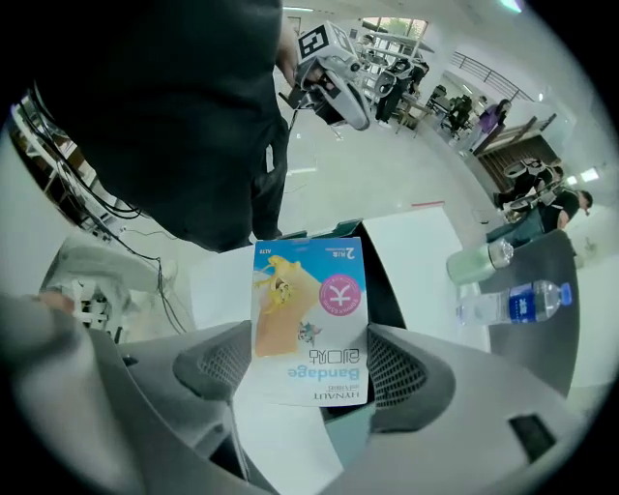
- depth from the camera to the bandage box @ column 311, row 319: 10.8 cm
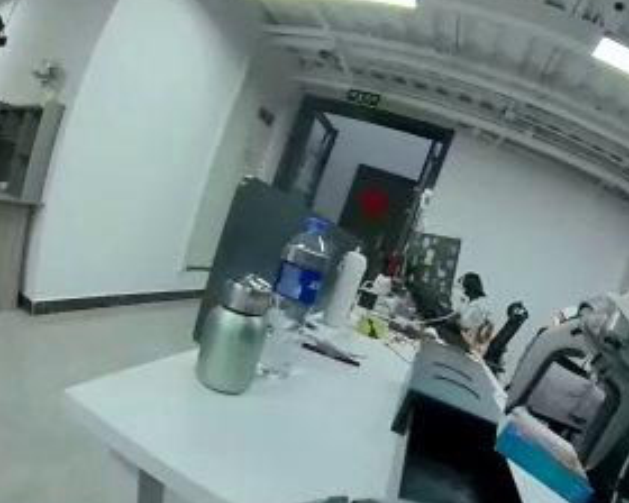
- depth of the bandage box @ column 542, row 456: 19.2 cm
